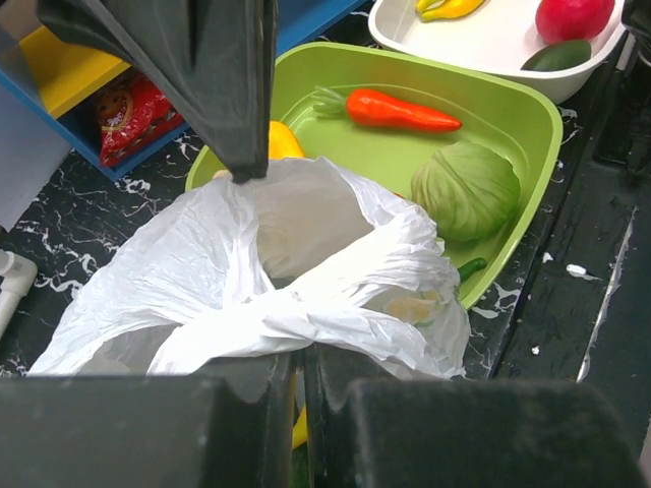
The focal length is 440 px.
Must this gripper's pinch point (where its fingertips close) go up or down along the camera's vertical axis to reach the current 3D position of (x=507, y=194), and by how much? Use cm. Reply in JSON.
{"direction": "up", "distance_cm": 6.4}

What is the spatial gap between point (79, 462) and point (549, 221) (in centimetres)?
50.4

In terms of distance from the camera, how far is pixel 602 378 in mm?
388

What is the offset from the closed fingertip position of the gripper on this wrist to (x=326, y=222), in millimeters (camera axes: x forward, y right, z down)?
(58, 9, -29)

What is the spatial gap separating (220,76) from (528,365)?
38.4cm

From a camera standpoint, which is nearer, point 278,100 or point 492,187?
point 492,187

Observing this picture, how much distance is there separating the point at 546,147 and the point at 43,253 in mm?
661

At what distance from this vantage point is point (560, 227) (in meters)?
0.461

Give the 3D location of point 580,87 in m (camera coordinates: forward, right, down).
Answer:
(0.491, 0.278, -0.171)

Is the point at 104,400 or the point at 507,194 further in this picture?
the point at 507,194

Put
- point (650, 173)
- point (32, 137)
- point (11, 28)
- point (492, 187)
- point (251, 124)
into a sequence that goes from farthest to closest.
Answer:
point (32, 137)
point (11, 28)
point (650, 173)
point (492, 187)
point (251, 124)

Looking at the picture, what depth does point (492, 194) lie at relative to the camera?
0.407m

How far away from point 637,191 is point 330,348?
48.4 cm

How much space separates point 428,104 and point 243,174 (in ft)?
1.388

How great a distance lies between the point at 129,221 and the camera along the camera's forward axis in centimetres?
60.6

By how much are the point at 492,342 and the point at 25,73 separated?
64.1 centimetres

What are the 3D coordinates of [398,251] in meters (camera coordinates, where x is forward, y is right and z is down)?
(0.139, 0.023, 0.002)

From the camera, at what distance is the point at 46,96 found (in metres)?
0.545

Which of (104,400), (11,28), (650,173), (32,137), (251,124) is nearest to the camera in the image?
(104,400)

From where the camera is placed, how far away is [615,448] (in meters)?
0.031

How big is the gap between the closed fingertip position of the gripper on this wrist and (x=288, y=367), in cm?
6.0

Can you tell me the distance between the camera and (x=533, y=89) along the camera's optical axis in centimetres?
44.1

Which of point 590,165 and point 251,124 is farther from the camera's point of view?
point 590,165

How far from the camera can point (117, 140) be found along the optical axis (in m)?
0.599

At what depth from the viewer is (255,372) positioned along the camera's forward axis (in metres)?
0.077

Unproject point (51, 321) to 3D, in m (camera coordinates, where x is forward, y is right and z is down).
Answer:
(0.562, -0.364, 0.103)

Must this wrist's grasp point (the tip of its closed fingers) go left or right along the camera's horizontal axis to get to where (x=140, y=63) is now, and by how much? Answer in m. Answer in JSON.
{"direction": "left", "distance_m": 0.053}
